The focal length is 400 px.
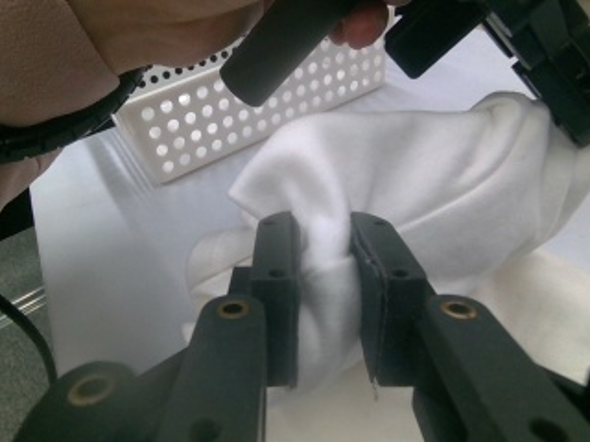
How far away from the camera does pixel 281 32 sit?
15.3 cm

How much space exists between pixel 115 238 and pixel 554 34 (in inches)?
10.41

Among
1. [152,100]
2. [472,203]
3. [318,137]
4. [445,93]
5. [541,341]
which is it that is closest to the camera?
[472,203]

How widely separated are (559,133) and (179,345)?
0.630 feet

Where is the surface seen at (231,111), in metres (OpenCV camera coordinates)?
(-0.049, -0.085, 0.309)

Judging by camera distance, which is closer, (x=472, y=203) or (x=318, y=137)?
(x=472, y=203)

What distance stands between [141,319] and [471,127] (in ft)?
0.621

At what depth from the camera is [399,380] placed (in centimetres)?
8.1

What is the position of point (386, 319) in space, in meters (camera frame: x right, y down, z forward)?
(0.017, 0.019, 0.077)

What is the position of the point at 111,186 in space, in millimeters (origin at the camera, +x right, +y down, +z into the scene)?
(-151, -28, 324)

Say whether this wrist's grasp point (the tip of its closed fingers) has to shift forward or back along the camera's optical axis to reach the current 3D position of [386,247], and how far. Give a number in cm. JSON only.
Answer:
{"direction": "back", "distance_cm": 2.6}

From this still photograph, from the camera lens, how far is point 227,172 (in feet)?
1.037

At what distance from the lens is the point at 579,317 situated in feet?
0.559

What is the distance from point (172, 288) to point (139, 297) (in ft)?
0.065

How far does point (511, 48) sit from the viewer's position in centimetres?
14.2

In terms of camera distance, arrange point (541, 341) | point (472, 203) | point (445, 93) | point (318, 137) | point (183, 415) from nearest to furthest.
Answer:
point (183, 415) < point (472, 203) < point (318, 137) < point (541, 341) < point (445, 93)

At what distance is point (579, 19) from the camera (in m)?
0.131

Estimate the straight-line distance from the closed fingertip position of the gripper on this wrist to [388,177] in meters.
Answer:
0.040

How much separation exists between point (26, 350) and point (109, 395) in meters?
1.231

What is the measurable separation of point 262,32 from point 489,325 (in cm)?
13.4

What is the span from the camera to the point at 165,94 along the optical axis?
273 mm

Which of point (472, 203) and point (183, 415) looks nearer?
point (183, 415)

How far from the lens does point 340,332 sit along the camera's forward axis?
3.55 inches

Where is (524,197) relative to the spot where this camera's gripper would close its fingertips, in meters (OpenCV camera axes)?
(0.067, -0.014, 0.016)

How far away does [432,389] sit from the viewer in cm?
6.7

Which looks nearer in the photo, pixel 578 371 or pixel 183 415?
pixel 183 415

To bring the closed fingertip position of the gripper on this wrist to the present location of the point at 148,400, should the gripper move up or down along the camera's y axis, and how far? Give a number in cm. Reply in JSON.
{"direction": "down", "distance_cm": 2.0}
